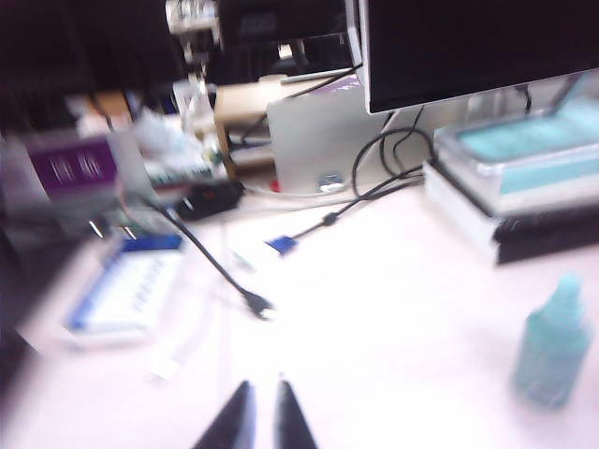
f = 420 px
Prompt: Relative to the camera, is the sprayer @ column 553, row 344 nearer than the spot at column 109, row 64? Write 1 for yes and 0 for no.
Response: 1

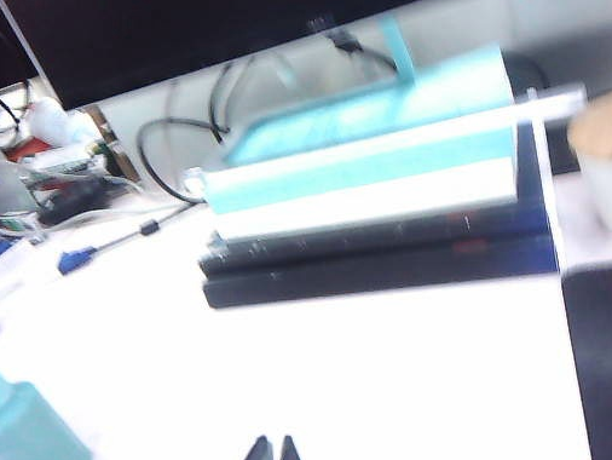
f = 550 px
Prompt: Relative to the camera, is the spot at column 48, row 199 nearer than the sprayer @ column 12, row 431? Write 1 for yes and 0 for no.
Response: 0

